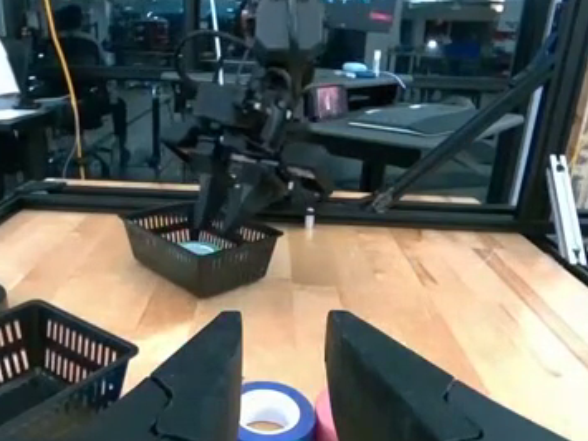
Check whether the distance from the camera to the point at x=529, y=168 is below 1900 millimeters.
yep
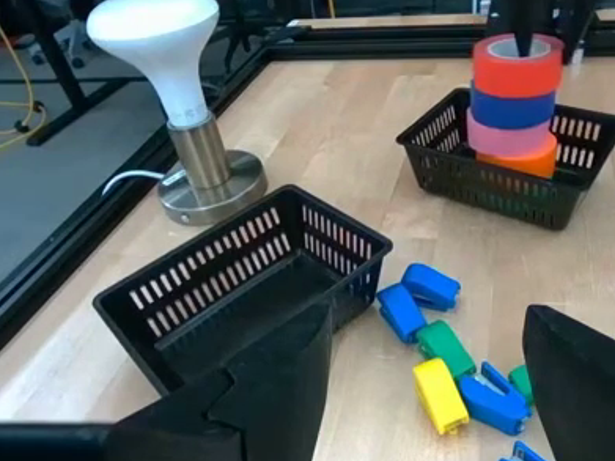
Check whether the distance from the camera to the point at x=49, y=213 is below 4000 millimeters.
yep
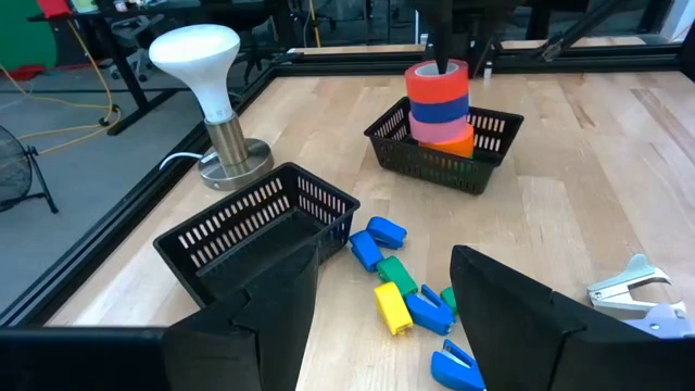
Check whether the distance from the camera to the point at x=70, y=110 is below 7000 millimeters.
yep
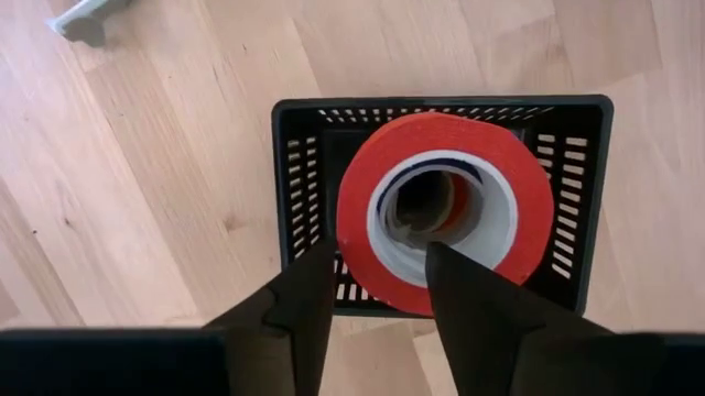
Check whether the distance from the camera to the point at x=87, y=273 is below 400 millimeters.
yep
